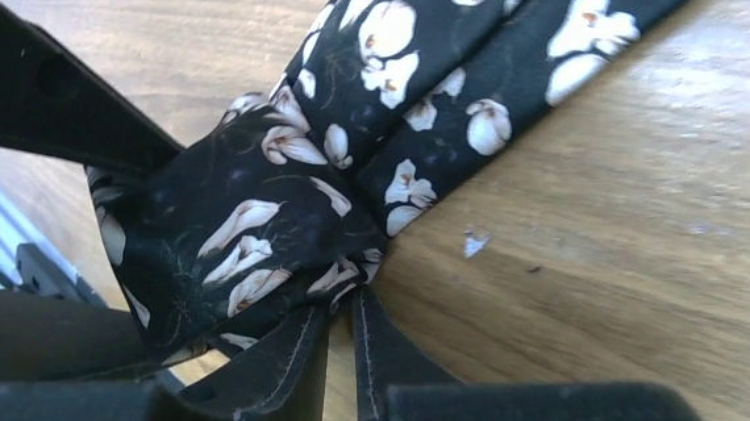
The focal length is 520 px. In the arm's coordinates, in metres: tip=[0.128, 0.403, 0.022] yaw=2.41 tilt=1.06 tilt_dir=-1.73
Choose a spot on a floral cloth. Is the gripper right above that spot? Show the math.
Floral cloth: at (470, 20)
Where the gripper would land: (340, 298)
Error right in the image ≈ 0.047 m
Error up in the image ≈ 0.066 m
Image right, in the arm's axes = (cos(yaw), sin(yaw)) = (cos(2.41), sin(2.41)) = (-0.744, 0.668)
Image up, in the arm's axes = (-sin(yaw), cos(yaw)) = (-0.668, -0.744)
Move = error right × image right + error up × image up = 0.047 × (-0.744, 0.668) + 0.066 × (-0.668, -0.744) = (-0.079, -0.018) m
Goal = tip + move = (0.128, 0.403) + (-0.079, -0.018) = (0.049, 0.385) m
Length of the move = √((-0.079)² + (-0.018)²) = 0.081 m
Lined up (within 0.02 m)? 0.081 ≥ 0.02, so no
